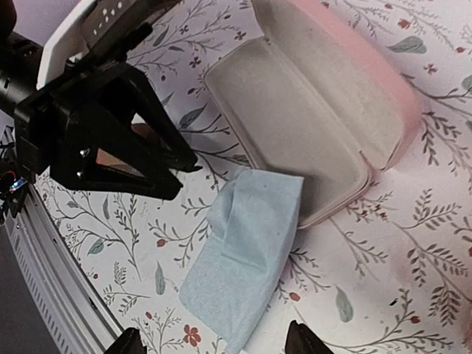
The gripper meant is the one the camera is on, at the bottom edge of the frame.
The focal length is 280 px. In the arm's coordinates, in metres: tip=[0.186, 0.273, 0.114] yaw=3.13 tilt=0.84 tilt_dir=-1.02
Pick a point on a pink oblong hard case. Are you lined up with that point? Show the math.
Pink oblong hard case: pixel (301, 124)
Going straight down, the gripper lands at: (292, 301)
Error right in the image ≈ 0.019 m
Error up in the image ≈ 0.126 m
Image right, in the arm's axes = (cos(yaw), sin(yaw)) = (cos(3.13), sin(3.13)) = (-1.000, 0.012)
Image up, in the arm's axes = (-sin(yaw), cos(yaw)) = (-0.012, -1.000)
Move = error right · image right + error up · image up = 0.019 · (-1.000, 0.012) + 0.126 · (-0.012, -1.000) = (-0.021, -0.126) m
Goal = tip + move = (0.186, 0.273) + (-0.021, -0.126) = (0.165, 0.147) m
Distance to move = √((-0.021)² + (-0.126)²) = 0.128 m
Lined up (within 0.02 m)? 0.128 ≥ 0.02, so no
